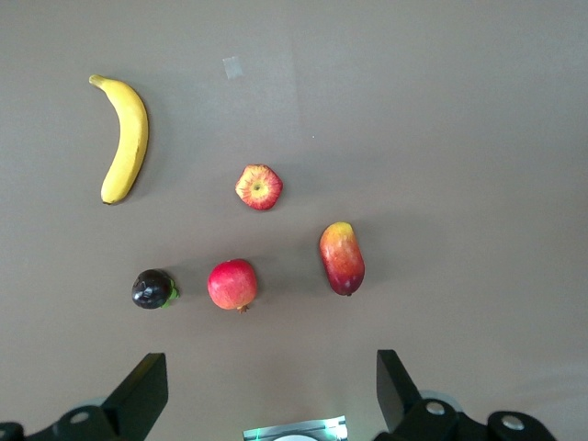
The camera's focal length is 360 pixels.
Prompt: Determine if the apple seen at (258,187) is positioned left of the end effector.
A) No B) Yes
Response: B) Yes

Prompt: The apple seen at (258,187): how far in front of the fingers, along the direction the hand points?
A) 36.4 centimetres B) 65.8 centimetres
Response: A) 36.4 centimetres

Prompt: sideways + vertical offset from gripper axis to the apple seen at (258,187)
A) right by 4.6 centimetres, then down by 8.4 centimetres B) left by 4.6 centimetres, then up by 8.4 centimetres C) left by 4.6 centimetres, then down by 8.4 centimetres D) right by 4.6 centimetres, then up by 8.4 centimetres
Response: B) left by 4.6 centimetres, then up by 8.4 centimetres

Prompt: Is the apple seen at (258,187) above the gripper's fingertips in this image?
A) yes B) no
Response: A) yes

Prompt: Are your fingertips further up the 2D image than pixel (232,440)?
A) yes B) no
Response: A) yes

